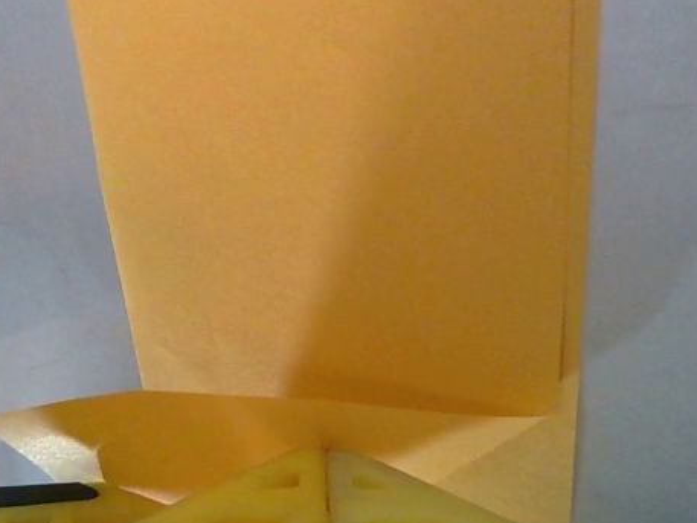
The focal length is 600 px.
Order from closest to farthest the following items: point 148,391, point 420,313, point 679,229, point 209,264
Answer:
1. point 679,229
2. point 420,313
3. point 209,264
4. point 148,391

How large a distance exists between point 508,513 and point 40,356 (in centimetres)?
15.0

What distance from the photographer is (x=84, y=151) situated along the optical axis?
0.130 m

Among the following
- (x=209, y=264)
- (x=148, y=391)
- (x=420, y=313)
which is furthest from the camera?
(x=148, y=391)

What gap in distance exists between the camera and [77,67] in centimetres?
12.3

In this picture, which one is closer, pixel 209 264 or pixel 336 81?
pixel 336 81

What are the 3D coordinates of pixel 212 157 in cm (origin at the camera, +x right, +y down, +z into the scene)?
(-2.4, -1.8, 10.3)

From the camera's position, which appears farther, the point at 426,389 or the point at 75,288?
the point at 75,288

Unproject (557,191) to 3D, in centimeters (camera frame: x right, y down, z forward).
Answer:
(2.4, -0.8, 6.9)

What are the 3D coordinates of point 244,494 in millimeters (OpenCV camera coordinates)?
(-13, 29, 74)

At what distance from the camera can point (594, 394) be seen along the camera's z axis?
73mm

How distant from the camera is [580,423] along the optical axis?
0.247 ft

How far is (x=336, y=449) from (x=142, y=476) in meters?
0.050

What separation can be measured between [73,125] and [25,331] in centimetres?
8.3

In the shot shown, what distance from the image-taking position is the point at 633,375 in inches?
2.75

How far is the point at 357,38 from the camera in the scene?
7.9 centimetres

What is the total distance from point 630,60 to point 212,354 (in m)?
0.090

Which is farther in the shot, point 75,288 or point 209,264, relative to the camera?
point 75,288

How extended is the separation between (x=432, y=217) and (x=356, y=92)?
20 millimetres

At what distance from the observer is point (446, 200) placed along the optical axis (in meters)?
0.078

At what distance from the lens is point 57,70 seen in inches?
5.04

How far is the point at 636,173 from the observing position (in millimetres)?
64

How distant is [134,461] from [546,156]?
0.339 feet
